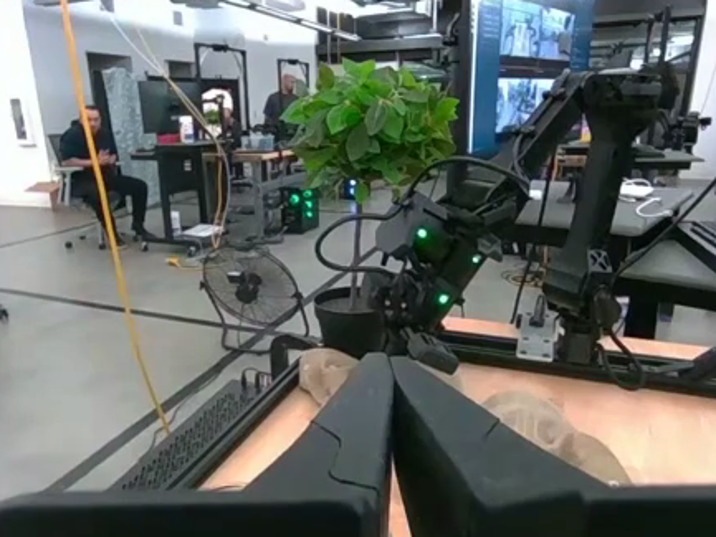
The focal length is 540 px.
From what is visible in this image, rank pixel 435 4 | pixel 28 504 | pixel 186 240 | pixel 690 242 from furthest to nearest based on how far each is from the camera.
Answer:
pixel 435 4 → pixel 186 240 → pixel 690 242 → pixel 28 504

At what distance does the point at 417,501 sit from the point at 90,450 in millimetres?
2340

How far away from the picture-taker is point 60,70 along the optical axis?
6.15 m

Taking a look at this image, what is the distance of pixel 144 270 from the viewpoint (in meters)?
4.35

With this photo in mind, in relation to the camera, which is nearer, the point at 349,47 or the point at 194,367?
the point at 194,367

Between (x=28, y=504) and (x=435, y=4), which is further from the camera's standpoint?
(x=435, y=4)

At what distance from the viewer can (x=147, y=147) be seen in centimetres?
486.4

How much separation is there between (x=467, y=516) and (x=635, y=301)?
118.5cm

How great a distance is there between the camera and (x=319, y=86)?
669mm

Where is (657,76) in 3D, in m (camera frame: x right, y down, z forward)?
(0.350, -0.225, 0.645)

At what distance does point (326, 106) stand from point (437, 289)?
0.836 feet

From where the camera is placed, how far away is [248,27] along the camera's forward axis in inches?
238.77

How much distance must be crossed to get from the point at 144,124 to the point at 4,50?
257.6 centimetres

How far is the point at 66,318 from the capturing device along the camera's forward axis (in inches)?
133.16

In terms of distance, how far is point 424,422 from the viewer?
77 millimetres

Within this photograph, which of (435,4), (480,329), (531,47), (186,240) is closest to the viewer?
(480,329)

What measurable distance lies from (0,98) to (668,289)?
23.585ft

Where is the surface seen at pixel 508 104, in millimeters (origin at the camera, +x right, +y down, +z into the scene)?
(362, -396, 1318)

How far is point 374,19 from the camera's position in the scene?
597.0cm

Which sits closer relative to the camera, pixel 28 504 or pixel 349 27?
pixel 28 504

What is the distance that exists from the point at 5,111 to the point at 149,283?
3.81 m

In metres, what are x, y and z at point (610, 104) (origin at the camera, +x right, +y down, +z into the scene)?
(0.301, -0.196, 0.655)

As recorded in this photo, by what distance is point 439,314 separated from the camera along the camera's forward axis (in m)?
0.64
